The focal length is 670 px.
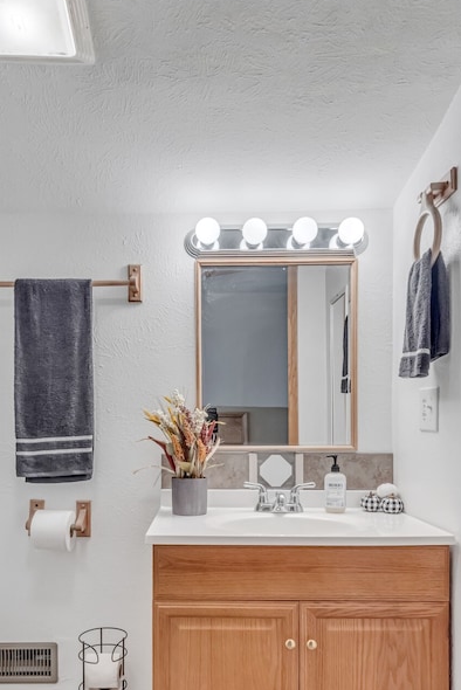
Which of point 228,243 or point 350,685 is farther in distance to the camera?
point 228,243

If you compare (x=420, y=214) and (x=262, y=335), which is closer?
(x=420, y=214)

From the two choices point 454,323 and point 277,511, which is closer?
point 454,323

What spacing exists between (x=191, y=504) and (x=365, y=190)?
131 cm

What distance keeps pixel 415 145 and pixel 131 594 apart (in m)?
1.89

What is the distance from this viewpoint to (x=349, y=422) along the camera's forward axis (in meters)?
2.61

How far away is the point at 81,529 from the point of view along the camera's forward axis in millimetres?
2491

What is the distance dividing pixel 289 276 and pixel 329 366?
1.26 ft

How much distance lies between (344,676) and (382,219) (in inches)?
67.2

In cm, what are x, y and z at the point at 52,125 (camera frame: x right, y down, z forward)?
(-52, -63, 202)

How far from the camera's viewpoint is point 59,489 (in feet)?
8.36

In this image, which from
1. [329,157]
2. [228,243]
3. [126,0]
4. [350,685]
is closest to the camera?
[126,0]

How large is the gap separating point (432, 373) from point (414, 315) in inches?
7.8

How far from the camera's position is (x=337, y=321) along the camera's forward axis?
2647 mm

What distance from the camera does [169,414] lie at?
7.96 ft

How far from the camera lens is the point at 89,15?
1533 mm

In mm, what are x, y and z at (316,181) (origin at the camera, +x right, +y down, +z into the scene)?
(301, -566, 2459)

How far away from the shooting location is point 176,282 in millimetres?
2671

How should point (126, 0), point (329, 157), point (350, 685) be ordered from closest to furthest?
point (126, 0), point (350, 685), point (329, 157)

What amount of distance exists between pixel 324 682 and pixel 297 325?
1315 millimetres

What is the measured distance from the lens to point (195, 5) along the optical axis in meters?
1.52

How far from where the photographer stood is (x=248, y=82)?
1.83 meters

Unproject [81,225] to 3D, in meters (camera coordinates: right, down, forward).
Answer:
(-0.59, -0.47, 2.69)
